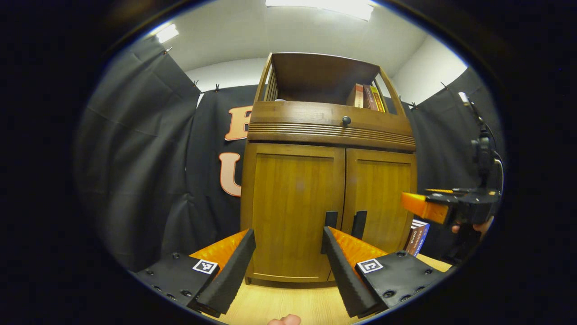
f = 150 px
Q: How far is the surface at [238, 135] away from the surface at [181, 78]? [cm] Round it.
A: About 74 cm.
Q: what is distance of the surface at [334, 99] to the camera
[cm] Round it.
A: The surface at [334, 99] sits about 86 cm away.
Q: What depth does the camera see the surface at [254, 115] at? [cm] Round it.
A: It's 42 cm away.
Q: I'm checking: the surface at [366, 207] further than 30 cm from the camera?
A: Yes
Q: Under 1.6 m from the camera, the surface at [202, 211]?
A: Yes
